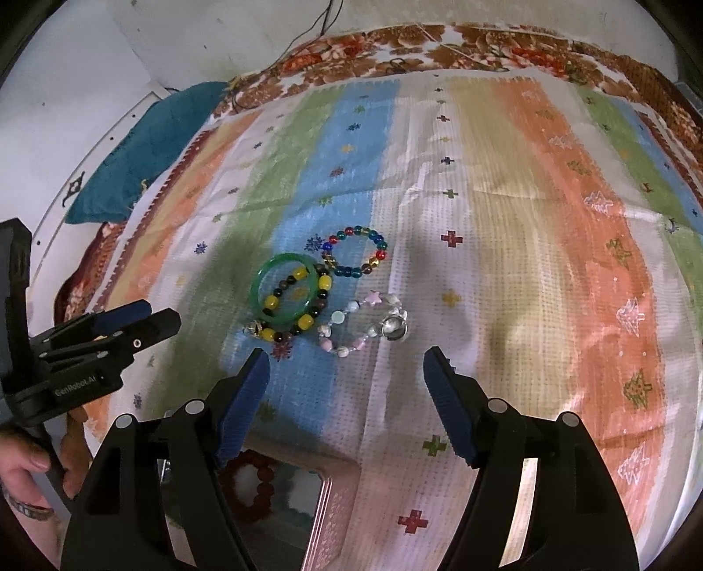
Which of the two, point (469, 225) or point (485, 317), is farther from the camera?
point (469, 225)

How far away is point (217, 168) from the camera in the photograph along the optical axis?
45.9 centimetres

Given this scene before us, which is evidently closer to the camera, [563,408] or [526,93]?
[563,408]

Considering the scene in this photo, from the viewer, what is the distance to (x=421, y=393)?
0.18 m

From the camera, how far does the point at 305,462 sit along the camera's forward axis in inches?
4.97

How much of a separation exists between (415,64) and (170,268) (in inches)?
26.20

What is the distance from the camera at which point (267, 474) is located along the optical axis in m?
0.17

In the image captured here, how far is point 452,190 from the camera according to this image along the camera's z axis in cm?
25.5

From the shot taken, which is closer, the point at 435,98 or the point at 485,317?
the point at 485,317

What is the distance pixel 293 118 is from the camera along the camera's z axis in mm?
460

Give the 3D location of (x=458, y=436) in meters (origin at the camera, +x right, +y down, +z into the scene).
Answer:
(0.035, 0.049, 0.074)

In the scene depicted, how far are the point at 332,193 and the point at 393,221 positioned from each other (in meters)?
0.10

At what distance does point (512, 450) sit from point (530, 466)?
135 millimetres

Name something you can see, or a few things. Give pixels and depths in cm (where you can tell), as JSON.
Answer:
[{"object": "green bangle", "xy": [285, 296]}, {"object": "metal tin", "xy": [333, 487], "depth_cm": 11.6}, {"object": "black cable", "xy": [324, 26]}, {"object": "yellow-and-dark beaded bracelet", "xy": [295, 330]}, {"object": "pale pink-white bead bracelet", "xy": [364, 327]}, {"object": "multicolour glass-bead bracelet", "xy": [356, 251]}]

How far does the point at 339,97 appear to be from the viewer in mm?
456

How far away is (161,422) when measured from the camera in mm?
66

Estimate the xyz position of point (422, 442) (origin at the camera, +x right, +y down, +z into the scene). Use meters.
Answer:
(0.050, 0.108, 0.160)

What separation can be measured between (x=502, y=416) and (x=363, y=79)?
2.185 ft
